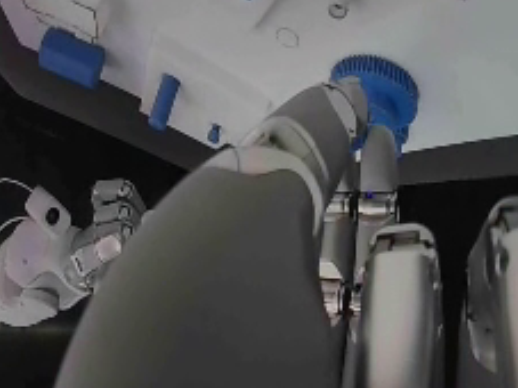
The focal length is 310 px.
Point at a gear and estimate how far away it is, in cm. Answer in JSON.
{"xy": [375, 99], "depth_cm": 16.6}
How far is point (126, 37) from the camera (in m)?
0.214
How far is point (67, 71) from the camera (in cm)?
22.4
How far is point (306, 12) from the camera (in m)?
0.147
